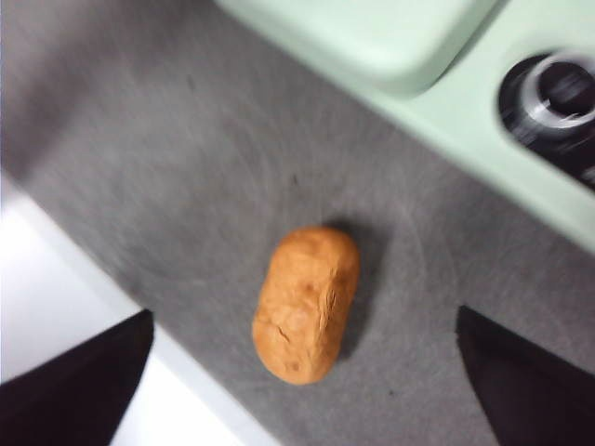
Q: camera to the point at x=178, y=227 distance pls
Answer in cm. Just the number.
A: 30.2
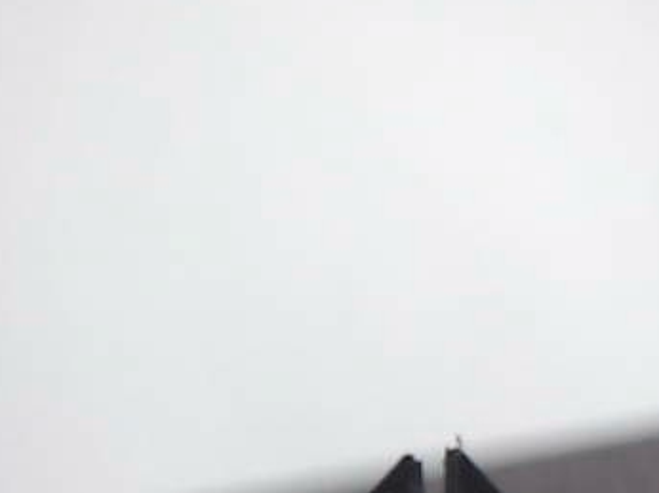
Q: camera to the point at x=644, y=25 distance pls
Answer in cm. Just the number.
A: 70.8
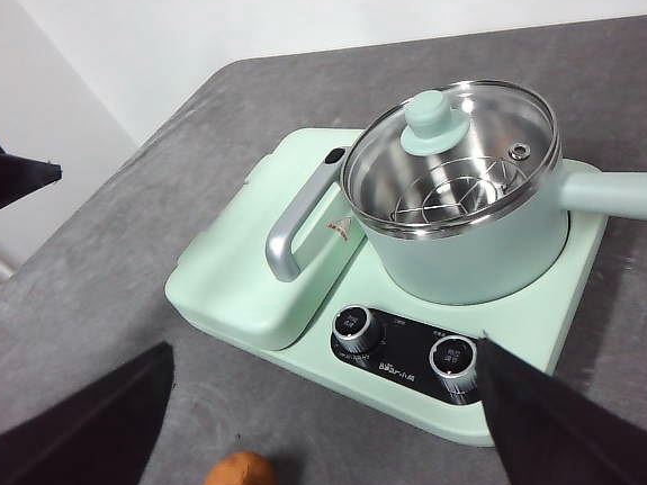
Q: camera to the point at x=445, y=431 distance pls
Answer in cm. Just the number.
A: 33.6
